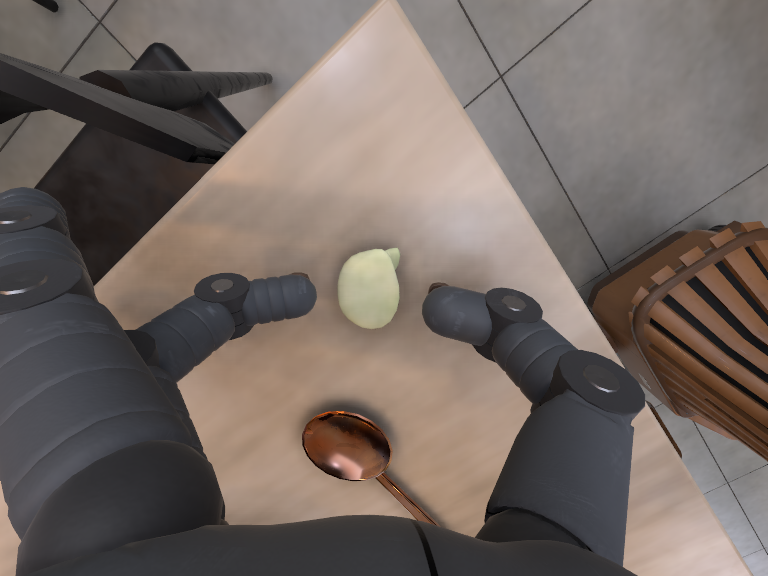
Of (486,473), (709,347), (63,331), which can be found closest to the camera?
(63,331)

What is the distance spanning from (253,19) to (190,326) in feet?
2.79

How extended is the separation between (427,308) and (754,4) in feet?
3.81

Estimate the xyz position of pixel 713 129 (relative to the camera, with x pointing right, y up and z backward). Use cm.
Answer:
(80.5, 38.7, -81.0)

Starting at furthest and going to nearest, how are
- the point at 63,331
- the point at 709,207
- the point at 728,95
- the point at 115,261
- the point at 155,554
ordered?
the point at 709,207
the point at 728,95
the point at 115,261
the point at 63,331
the point at 155,554

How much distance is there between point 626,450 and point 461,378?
0.09 metres

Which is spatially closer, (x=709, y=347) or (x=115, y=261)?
(x=115, y=261)

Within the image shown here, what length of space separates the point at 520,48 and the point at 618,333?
2.299 ft

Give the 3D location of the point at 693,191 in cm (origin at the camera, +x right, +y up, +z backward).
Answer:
(81.0, 25.3, -86.8)

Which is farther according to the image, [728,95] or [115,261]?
[728,95]

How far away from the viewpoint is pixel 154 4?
2.193 ft

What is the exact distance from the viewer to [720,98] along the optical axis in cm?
78.4

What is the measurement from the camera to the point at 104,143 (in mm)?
359

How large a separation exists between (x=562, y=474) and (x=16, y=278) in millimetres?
108

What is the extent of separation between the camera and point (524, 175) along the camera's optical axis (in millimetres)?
833

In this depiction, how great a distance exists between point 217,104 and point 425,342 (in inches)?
14.13

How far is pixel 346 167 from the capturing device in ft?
0.40

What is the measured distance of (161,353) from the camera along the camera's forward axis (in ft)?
0.27

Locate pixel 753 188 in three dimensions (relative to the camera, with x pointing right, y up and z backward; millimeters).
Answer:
(972, 262, -872)

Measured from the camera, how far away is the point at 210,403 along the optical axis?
16.1cm

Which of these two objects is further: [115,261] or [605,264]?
[605,264]

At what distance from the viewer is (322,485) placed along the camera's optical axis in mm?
188

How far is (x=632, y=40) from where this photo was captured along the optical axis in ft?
2.39
